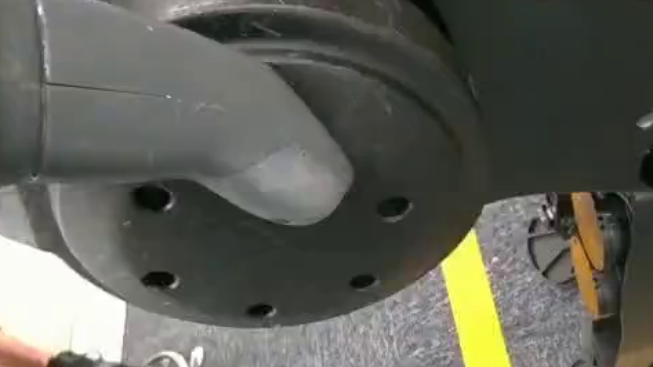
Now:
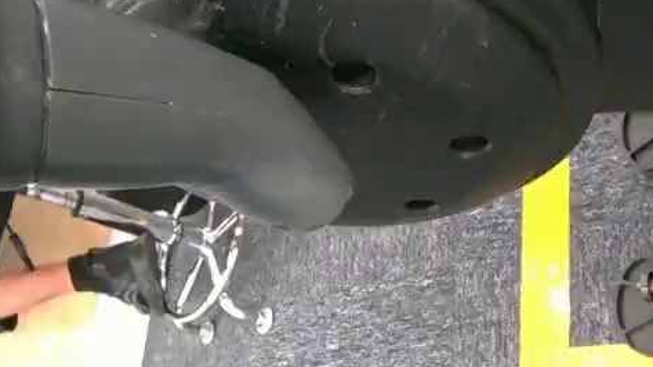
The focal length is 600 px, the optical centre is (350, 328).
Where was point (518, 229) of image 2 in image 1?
[460, 359]
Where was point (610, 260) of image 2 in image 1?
out of view
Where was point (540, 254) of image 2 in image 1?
out of view
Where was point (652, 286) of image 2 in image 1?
out of view
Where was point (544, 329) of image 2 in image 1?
out of view
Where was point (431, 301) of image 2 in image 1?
out of view
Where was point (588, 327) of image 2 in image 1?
out of view
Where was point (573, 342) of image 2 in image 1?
out of view
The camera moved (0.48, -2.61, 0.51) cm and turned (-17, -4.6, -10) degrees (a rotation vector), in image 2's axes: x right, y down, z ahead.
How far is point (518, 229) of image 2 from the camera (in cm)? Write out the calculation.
In image 1: (460, 359)
Lens distortion: small
With the camera's turn undone = (460, 359) rotated by (17, 4.6, 10) degrees = (523, 202)
Disparity in y = 202 - 229 = -27 px
Pixels from centre = 202 - 328 = -126 px
Depth = (focal length * move down - pixels from centre * move ahead) / disparity = (600 * (-2.61) - (-126) * 0.51) / (-27) = (-1566 - (-64.26)) / (-27) = -1501.74 / (-27) = 55.6 cm
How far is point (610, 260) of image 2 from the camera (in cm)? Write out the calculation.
In image 1: out of view, so can't triangulate
Estimated depth ~ 50.1 cm
